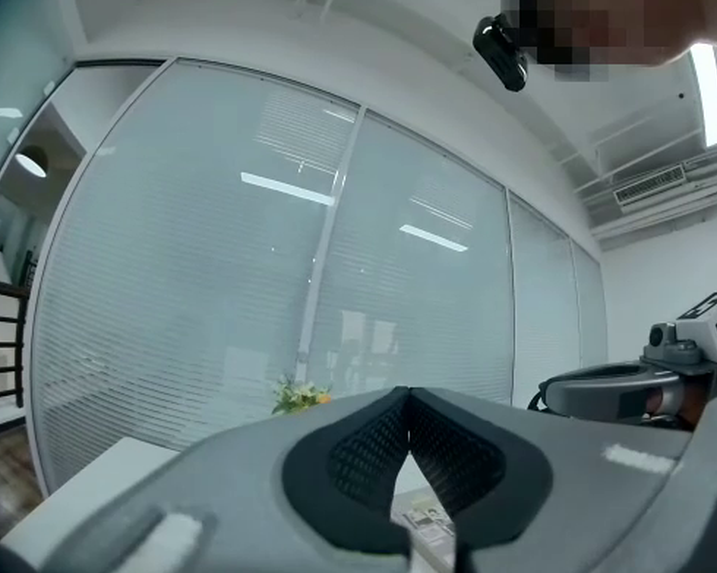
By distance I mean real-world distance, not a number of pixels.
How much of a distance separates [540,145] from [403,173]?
213.2 cm

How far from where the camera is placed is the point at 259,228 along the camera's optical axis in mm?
734

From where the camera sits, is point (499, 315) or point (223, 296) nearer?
point (223, 296)

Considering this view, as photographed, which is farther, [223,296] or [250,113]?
[250,113]

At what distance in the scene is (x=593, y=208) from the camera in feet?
6.03

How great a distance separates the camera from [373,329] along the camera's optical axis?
2.629 feet

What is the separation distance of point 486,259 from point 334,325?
85.1 cm

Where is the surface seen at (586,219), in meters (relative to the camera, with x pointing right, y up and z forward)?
(2.768, 0.849, 1.781)

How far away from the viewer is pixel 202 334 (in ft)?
2.06

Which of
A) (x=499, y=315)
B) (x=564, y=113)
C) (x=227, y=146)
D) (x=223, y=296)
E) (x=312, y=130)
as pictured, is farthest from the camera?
(x=564, y=113)

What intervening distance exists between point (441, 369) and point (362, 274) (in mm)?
516

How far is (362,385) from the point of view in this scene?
2.472 feet

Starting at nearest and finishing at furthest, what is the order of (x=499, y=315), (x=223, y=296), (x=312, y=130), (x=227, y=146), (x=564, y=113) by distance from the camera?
(x=223, y=296)
(x=227, y=146)
(x=312, y=130)
(x=499, y=315)
(x=564, y=113)

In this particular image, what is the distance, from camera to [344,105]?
36.47 inches

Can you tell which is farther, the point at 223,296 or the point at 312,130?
the point at 312,130

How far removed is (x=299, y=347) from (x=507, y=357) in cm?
102.0

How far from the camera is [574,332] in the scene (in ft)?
4.13

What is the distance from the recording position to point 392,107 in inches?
40.05

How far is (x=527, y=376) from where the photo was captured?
98.8 cm

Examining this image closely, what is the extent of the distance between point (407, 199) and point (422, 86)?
100.0 cm

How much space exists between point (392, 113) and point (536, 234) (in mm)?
1285

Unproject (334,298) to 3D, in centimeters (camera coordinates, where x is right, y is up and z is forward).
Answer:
(-8.5, -4.3, 77.8)

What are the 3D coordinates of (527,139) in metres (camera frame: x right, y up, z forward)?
(1.615, 1.501, 1.537)
